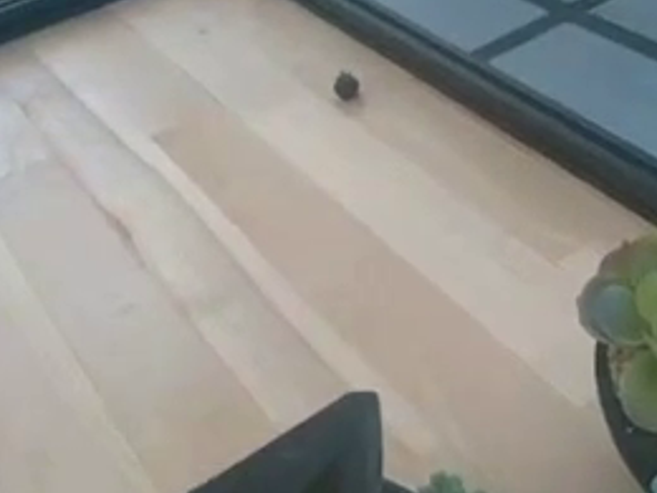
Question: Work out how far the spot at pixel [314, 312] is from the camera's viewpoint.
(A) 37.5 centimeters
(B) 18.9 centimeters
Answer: (A) 37.5 centimeters

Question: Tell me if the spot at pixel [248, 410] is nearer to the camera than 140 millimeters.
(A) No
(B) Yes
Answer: (A) No

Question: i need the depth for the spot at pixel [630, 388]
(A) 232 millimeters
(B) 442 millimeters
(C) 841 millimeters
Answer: (A) 232 millimeters

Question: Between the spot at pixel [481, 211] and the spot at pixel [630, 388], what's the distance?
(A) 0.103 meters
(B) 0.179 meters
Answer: (B) 0.179 meters

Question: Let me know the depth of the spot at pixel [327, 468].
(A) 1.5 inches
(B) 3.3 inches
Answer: (B) 3.3 inches

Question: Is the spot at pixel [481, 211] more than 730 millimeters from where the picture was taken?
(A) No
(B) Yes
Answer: (A) No

